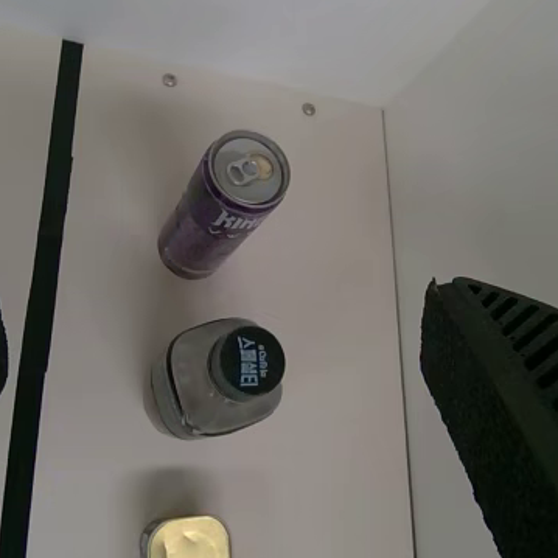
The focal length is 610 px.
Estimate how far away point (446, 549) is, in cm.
46.8
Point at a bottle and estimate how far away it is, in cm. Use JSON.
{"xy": [190, 397], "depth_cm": 35.1}
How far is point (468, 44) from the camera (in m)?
0.516
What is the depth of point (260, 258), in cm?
53.6
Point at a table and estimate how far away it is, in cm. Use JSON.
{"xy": [311, 516], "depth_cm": 47.9}
